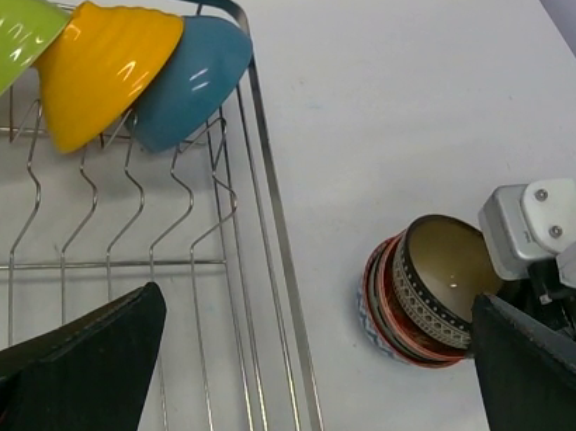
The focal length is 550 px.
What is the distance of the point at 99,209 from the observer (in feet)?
1.46

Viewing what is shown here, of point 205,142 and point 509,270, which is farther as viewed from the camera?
point 205,142

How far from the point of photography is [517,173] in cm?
66.2

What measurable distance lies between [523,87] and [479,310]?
2.309ft

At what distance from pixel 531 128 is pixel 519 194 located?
1.663ft

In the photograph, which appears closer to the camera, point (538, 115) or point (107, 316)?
point (107, 316)

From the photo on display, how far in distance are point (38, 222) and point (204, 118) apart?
0.497 feet

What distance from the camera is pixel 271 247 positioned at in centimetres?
48.9

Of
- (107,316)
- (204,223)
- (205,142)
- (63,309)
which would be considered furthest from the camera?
(205,142)

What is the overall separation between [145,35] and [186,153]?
5.72 inches

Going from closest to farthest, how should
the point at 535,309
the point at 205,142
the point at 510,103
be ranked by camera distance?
1. the point at 535,309
2. the point at 205,142
3. the point at 510,103

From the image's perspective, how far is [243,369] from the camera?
0.43 metres

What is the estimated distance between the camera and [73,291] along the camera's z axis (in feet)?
1.35

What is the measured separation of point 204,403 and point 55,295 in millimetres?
133

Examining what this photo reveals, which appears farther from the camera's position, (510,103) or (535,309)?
(510,103)

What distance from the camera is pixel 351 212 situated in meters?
0.54

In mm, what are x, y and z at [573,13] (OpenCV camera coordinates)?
(466, -331, 866)

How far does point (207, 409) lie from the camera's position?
40.9 centimetres

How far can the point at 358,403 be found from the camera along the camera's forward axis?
0.45m

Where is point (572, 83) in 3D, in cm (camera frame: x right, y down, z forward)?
(43.1, -20.1, 80.4)

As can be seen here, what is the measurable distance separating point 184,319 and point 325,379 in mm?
126

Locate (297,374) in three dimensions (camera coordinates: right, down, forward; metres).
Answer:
(0.008, 0.130, 0.447)

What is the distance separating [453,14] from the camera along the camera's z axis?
753 millimetres
